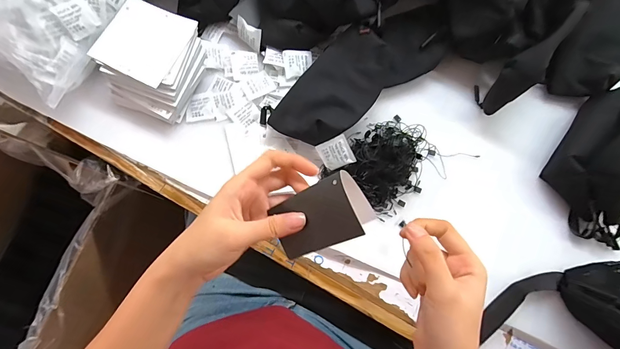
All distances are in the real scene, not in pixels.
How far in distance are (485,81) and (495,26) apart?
3.12 inches

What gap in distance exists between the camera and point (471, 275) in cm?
26.1

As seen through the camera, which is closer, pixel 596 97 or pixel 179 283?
pixel 179 283

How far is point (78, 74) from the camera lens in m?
0.438

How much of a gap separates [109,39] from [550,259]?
64.3 cm

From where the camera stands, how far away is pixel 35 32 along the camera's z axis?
0.414 meters

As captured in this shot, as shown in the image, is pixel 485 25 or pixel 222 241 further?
pixel 485 25

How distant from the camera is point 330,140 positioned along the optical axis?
43.5 centimetres

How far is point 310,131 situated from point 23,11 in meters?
0.384

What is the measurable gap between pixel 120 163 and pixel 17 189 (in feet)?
2.118

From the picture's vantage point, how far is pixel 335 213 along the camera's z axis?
0.820 ft

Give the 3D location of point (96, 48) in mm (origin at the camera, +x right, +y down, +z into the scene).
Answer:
(-276, -162, 427)

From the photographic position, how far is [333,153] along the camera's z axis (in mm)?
436

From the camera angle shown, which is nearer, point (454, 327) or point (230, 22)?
point (454, 327)

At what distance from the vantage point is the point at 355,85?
438 millimetres

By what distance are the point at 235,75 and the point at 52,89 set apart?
225mm

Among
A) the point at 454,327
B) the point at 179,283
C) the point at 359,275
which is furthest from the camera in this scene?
the point at 359,275

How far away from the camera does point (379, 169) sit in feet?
1.385

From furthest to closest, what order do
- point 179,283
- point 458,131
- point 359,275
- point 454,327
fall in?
point 458,131 > point 359,275 > point 179,283 > point 454,327

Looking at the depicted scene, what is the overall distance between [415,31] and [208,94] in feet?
1.033

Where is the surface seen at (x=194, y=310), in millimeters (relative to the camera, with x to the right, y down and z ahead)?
(-155, 183, 445)

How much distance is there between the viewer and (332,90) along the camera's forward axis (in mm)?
437

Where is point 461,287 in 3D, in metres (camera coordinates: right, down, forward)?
(0.112, 0.084, 0.246)
